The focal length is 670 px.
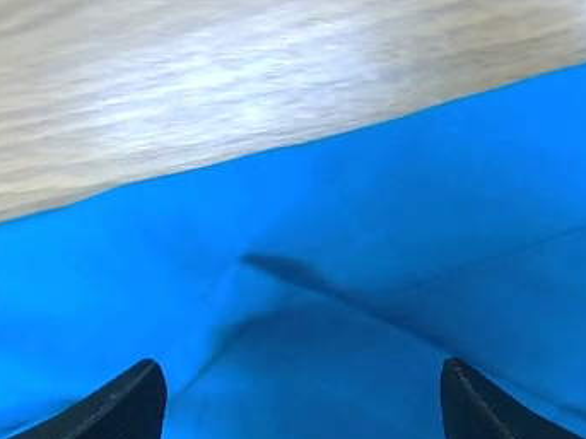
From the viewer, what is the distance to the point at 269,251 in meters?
0.176

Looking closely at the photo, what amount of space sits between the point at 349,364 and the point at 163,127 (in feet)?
0.260

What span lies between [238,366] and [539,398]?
0.081 metres

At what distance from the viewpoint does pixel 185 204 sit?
180 mm

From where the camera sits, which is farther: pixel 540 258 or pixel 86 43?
pixel 86 43

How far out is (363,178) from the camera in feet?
0.537

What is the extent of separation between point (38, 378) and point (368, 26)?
143 millimetres

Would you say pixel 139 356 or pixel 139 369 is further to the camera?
pixel 139 356

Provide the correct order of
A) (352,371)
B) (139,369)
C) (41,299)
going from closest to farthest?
(139,369), (352,371), (41,299)

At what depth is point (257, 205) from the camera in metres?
0.174

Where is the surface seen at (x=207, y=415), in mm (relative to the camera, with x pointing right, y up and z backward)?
(-25, -57, -193)

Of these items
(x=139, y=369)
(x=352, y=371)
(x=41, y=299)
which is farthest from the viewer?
(x=41, y=299)

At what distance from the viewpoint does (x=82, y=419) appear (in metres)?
0.108

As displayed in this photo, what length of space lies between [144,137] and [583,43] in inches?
4.30

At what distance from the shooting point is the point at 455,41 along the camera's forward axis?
0.153 meters

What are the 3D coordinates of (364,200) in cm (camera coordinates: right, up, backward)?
(1.8, 0.4, -16.5)

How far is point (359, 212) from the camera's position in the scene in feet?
0.543

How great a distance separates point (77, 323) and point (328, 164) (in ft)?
0.298

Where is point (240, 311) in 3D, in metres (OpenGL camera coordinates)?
(-0.014, -0.025, -0.182)

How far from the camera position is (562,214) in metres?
0.151

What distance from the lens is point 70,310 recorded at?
7.81 inches

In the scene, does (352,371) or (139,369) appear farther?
(352,371)

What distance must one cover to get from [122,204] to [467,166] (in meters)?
0.092
